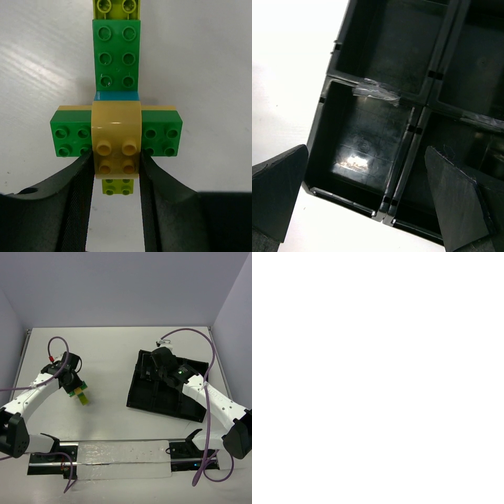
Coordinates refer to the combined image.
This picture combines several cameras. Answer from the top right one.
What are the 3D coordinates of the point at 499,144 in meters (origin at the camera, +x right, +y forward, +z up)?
(0.158, 0.271, -0.024)

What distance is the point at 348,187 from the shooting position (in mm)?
319

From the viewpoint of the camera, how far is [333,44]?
324mm

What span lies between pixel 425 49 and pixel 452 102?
8.7 centimetres

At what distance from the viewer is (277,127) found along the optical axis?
345 mm

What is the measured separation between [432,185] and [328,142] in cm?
20.0

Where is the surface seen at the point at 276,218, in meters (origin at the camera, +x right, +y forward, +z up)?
(-0.052, 0.104, -0.048)

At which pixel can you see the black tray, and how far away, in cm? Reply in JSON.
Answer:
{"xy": [409, 129], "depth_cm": 23.6}

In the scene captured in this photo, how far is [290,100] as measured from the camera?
33.9cm

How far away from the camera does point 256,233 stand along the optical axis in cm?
8.6

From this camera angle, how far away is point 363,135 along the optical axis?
321mm

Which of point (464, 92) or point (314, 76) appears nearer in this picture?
point (464, 92)

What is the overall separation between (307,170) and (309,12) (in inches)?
9.87

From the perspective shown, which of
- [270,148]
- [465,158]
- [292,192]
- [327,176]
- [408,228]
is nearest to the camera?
[292,192]

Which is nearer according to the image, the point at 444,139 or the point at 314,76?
the point at 444,139

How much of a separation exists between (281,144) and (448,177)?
313 mm

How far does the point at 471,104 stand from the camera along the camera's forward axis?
0.982 feet

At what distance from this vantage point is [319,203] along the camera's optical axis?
0.341m
